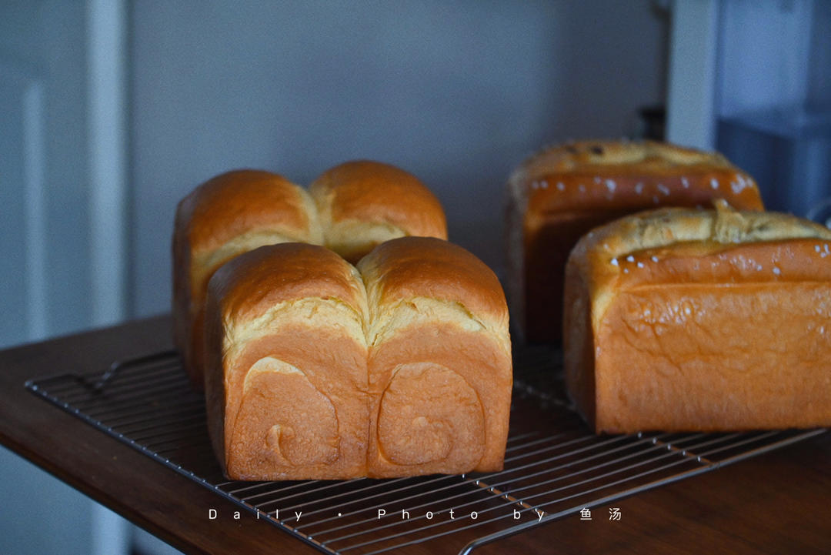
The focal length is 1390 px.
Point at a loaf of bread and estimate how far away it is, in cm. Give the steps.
Location: (357, 362)
Opposite edges: (208, 365), (509, 359)
Size in the image = √((509 − 208)² + (365 − 359)²) = 301 px
True size ≈ 18.5 cm
Distance from the camera = focal length × true size / size in the image = 1390 × 18.5 / 301 = 85.4 cm
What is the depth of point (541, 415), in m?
0.970
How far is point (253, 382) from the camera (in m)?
0.843
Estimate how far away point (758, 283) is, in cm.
92.9
